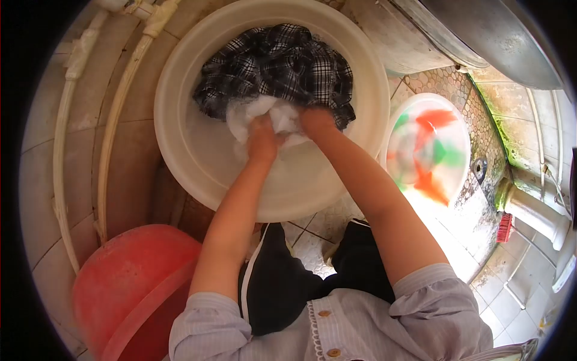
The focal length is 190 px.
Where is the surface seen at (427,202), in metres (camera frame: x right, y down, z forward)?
(0.470, 0.045, 0.587)

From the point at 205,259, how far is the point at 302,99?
0.35 m

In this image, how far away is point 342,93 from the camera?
0.36 m

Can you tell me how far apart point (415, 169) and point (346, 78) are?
1.367 ft

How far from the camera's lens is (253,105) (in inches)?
14.61

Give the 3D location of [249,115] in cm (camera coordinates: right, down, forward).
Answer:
(-12.1, -16.9, 38.2)

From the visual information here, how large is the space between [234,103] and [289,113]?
5.22 inches

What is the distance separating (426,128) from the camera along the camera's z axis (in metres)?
0.52

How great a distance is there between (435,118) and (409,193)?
0.28 metres

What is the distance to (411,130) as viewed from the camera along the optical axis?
52.8 centimetres

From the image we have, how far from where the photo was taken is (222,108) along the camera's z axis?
36.8cm

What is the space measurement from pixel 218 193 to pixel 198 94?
0.24 meters

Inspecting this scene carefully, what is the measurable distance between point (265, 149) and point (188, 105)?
22.2 centimetres

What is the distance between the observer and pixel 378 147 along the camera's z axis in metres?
0.34

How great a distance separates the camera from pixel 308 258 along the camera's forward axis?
66.6 cm

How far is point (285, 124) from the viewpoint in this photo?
1.365 ft

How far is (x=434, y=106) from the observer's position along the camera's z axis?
1.391 ft

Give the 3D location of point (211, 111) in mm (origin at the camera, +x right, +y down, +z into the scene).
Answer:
(-212, -182, 362)
